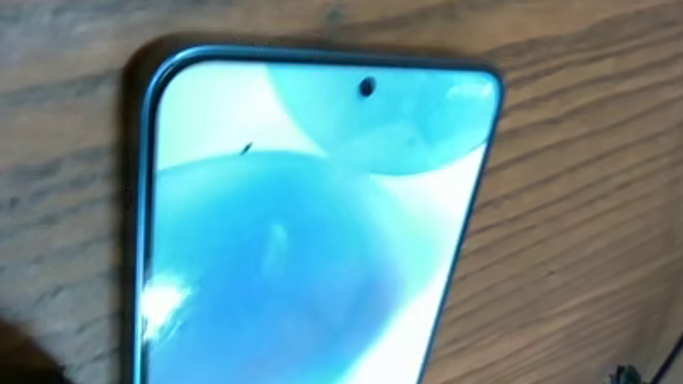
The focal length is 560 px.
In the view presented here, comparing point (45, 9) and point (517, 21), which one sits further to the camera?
point (517, 21)

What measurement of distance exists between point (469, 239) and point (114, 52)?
0.336 ft

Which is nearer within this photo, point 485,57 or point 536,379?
point 485,57

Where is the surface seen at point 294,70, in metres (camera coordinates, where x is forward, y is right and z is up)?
(0.087, -0.007, 0.019)

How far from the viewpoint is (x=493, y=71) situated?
11.5 centimetres

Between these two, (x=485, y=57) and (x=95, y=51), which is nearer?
(x=95, y=51)

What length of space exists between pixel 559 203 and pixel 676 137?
67mm

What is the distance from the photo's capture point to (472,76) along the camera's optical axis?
110 mm

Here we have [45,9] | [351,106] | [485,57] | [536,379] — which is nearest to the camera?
[45,9]

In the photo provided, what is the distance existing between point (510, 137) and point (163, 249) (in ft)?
0.302

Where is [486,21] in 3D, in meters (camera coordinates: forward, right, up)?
(0.120, 0.031, 0.036)

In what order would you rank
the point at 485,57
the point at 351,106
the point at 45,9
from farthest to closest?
the point at 485,57 > the point at 351,106 > the point at 45,9

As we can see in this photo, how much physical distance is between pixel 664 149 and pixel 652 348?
0.147 meters

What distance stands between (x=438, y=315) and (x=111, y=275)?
0.080 m

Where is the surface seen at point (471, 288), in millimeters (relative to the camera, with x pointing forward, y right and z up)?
(161, 37, -28)

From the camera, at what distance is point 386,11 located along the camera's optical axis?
0.103 meters

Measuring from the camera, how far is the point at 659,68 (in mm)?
173

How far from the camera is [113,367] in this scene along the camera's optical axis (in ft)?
0.328

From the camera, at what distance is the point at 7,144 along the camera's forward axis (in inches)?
2.98

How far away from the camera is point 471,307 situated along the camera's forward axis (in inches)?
6.53

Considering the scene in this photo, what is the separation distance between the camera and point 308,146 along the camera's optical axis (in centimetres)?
9.5

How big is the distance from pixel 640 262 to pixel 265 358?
7.33 inches

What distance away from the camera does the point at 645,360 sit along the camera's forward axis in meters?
0.299
